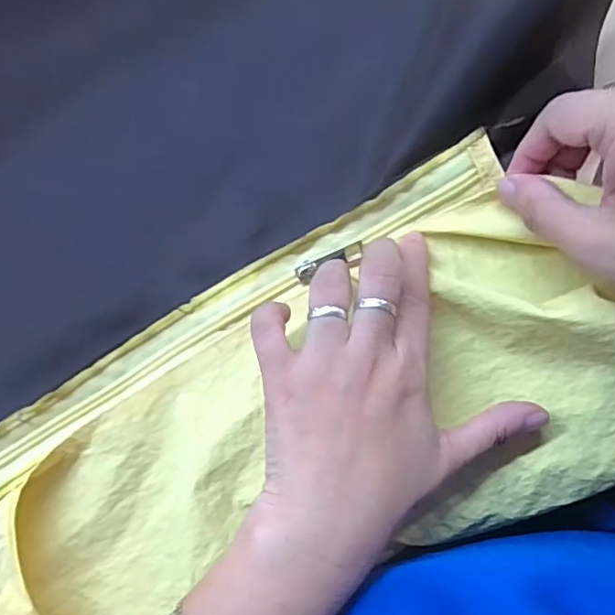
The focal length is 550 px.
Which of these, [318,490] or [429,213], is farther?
[429,213]

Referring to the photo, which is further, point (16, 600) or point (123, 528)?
point (123, 528)

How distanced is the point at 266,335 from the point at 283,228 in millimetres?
73

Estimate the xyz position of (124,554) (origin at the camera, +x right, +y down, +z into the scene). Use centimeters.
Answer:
(-9.7, 13.2, 28.4)

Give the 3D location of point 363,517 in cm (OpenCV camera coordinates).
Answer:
(2.3, 8.6, 21.2)

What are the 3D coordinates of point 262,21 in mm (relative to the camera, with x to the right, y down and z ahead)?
(-24, -159, 349)

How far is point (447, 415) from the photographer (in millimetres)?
270

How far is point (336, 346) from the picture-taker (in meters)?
0.236

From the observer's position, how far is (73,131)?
35.1 cm

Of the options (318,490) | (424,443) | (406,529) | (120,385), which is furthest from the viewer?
(120,385)

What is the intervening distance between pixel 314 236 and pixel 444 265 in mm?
67

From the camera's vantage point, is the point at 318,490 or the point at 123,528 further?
the point at 123,528

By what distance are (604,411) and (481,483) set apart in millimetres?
69

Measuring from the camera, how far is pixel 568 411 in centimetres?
26.0

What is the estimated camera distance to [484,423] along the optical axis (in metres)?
0.249

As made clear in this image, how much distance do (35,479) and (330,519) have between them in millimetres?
162

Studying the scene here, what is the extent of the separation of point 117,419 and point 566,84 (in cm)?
27.3

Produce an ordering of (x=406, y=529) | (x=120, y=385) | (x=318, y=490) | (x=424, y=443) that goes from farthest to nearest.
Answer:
(x=120, y=385) > (x=406, y=529) > (x=424, y=443) > (x=318, y=490)

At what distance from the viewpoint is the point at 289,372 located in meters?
0.238

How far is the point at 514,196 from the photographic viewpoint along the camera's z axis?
0.856 ft

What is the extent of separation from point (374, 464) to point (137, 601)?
0.514 ft

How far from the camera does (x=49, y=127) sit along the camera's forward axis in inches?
14.03

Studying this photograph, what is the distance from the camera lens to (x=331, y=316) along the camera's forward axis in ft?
0.799
